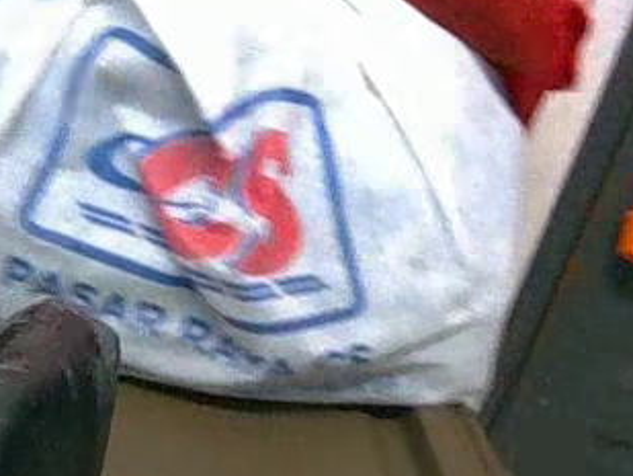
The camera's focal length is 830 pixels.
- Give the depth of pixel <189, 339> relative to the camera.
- Pixel <189, 339> sits 0.366 meters from the camera.
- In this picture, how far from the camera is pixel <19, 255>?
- From the viewpoint of this photo, pixel <19, 255> is 0.353 meters away.
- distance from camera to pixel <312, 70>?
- Along the camera's viewing axis, pixel <312, 70> is 0.375 meters out.
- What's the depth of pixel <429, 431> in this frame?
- Seen from the camera, pixel <429, 431> lies at a depth of 0.390 meters.
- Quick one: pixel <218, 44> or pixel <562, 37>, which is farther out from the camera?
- Between pixel <562, 37> and pixel <218, 44>, the one lying at greater depth is pixel <562, 37>.
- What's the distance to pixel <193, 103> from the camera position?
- From where the picture was taken, pixel <193, 103> is about 0.350 meters away.
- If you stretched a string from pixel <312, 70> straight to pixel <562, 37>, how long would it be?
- Measured in 3D, the distance from pixel <312, 70> to pixel <562, 37> is 0.156 meters.
